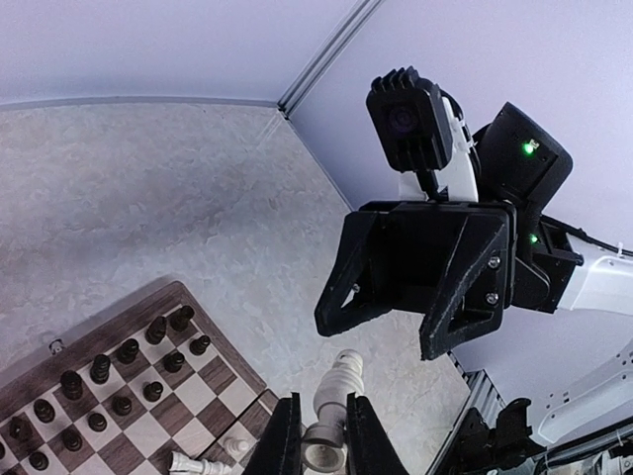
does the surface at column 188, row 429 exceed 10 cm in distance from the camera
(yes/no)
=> yes
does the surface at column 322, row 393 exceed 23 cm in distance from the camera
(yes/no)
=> no
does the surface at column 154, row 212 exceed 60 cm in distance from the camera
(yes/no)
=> no
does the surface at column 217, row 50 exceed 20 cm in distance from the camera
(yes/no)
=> yes
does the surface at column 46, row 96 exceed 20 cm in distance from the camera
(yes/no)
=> yes
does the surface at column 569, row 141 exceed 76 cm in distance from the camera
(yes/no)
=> no
